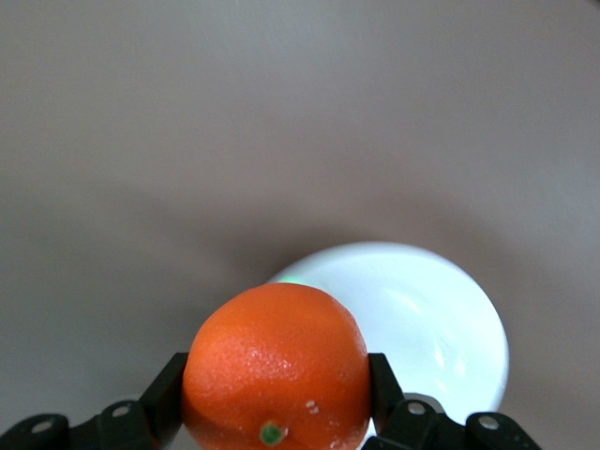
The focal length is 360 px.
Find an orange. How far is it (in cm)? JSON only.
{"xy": [276, 374], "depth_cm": 11.6}
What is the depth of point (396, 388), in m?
0.123
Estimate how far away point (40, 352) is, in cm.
30.1
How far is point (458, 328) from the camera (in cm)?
29.5
